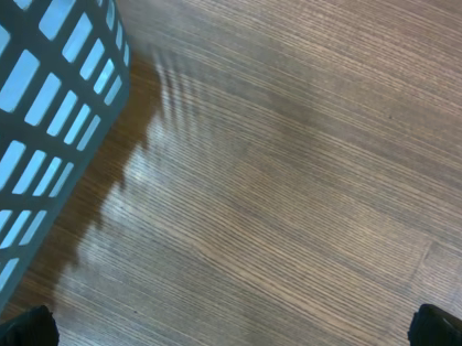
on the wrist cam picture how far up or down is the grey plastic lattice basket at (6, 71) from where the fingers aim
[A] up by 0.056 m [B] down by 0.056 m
A
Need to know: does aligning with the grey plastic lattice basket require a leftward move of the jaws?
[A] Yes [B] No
A
